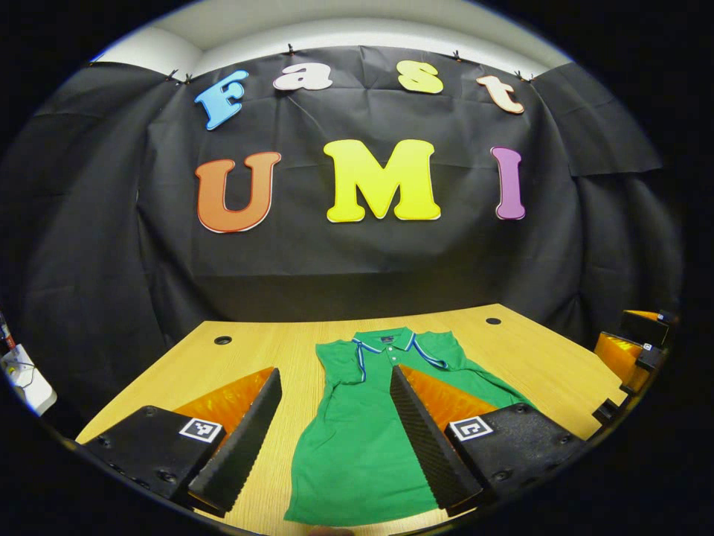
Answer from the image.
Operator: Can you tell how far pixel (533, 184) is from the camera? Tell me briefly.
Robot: Pixel (533, 184) is at a depth of 62.7 centimeters.
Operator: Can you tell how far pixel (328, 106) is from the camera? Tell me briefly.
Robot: Pixel (328, 106) is at a depth of 62.7 centimeters.
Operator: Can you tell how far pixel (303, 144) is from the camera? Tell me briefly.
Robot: Pixel (303, 144) is at a depth of 64.6 centimeters.
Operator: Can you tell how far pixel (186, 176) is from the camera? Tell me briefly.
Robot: Pixel (186, 176) is at a depth of 60.1 centimeters.
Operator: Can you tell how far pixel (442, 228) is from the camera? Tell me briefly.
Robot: Pixel (442, 228) is at a depth of 66.5 centimeters.
